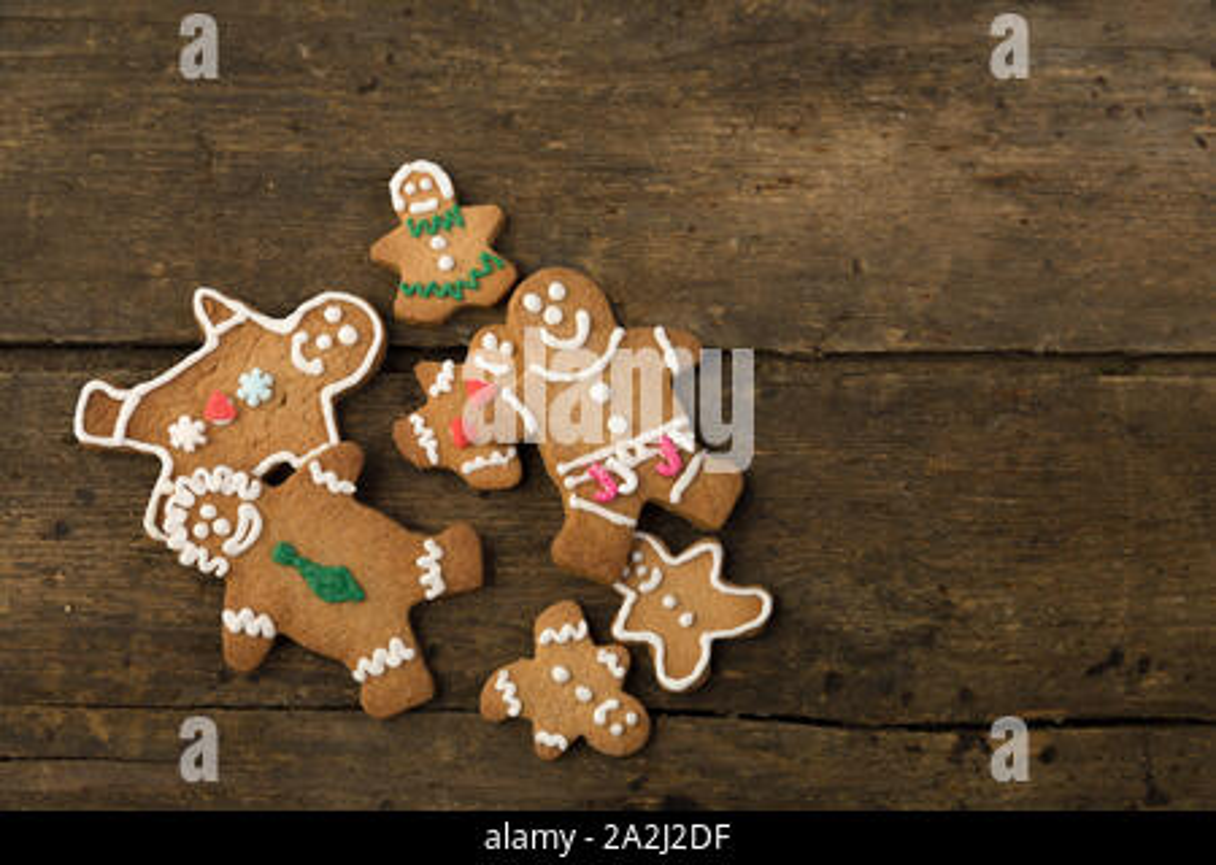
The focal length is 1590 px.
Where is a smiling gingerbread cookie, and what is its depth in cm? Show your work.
Pixel: (441, 247)
Edge pixels: (412, 163), (460, 306)
Size in pixels = sqrt((460 - 412)^2 + (306 - 163)^2) = 151 px
Physical size: about 5.6 cm
Distance from the camera = focal length * physical size / size in pixels = 1590 * 5.6 / 151 = 59.0 cm
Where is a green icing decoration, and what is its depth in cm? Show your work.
Pixel: (458, 282)
Edge pixels: (406, 295), (503, 266)
Size in pixels = sqrt((503 - 406)^2 + (295 - 266)^2) = 101 px
Physical size: about 3.7 cm
Distance from the camera = focal length * physical size / size in pixels = 1590 * 3.7 / 101 = 58.2 cm
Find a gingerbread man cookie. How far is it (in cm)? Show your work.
Pixel: (585, 417)
Edge pixels: (482, 331), (717, 528)
Size in pixels = sqrt((717 - 482)^2 + (528 - 331)^2) = 307 px
Physical size: about 11.0 cm
Distance from the camera = focal length * physical size / size in pixels = 1590 * 11.0 / 307 = 57.0 cm
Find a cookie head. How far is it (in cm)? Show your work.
Pixel: (563, 312)
Edge pixels: (512, 295), (614, 328)
Size in pixels = sqrt((614 - 512)^2 + (328 - 295)^2) = 107 px
Physical size: about 3.9 cm
Distance from the camera = focal length * physical size / size in pixels = 1590 * 3.9 / 107 = 58.0 cm
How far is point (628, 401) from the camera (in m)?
0.571
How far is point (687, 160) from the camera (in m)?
0.597
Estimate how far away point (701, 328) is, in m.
0.590
